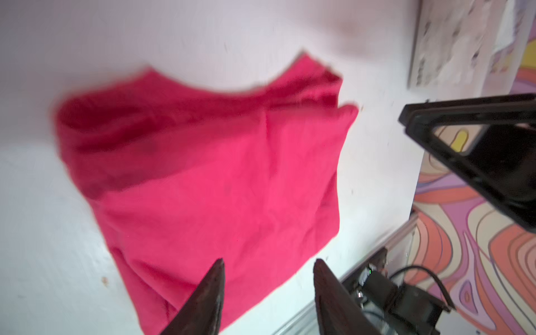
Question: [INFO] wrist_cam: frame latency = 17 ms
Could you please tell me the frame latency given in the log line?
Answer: The frame latency is 17 ms.

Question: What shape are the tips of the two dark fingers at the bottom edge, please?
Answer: Narrow and tapered

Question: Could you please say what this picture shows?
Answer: A piece of bright pink fabric lies on a pale surface, with dark gripper parts at the edges of the view.

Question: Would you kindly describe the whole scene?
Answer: A crumpled, vivid pink cloth is spread over a light, plain surface, and the image is somewhat blurry. Two dark fingers reach in from the bottom, and other black equipment is visible on the right. Beyond the surface there is a colourful pattern of swirling shapes and a pale, see-through-looking object near the top right corner.

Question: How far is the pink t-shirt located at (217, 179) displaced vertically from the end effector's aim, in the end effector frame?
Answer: 0.8 centimetres up.

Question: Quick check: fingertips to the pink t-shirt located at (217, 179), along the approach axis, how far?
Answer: About 7.3 centimetres.

